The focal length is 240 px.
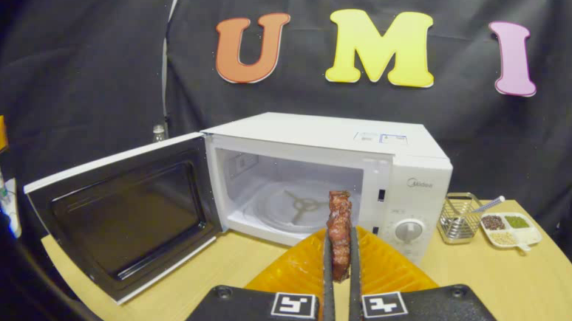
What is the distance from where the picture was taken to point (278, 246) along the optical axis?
18.89 inches

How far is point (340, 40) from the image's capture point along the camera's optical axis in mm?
654

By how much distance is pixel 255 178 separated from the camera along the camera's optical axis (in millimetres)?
642

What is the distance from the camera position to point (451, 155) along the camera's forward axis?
24.41 inches

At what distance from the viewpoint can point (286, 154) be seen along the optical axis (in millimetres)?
393

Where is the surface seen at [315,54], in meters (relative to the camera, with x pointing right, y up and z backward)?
(0.084, 0.388, -0.696)

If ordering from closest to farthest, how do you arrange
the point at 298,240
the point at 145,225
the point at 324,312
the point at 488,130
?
the point at 324,312
the point at 145,225
the point at 298,240
the point at 488,130

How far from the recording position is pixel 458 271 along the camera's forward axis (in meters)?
0.319

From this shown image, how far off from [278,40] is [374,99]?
15.93 inches

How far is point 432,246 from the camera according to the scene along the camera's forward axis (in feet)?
1.347

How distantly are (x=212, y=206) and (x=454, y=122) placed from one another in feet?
2.360

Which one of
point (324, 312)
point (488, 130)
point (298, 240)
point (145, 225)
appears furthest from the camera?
point (488, 130)

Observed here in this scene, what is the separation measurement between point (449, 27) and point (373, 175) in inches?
25.28

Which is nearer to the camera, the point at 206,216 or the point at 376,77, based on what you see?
the point at 206,216

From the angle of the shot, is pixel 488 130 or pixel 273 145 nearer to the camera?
pixel 273 145

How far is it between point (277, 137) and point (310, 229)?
0.710ft

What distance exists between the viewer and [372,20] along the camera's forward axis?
23.30 inches

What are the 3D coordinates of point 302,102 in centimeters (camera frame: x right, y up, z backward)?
(5.2, 21.6, -76.5)

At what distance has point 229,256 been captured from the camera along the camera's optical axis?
0.448 meters

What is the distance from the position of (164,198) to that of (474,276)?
1.949 ft

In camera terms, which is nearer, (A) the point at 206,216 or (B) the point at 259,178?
(A) the point at 206,216

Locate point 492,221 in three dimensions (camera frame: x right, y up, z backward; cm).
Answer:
(50.0, -20.0, -40.8)
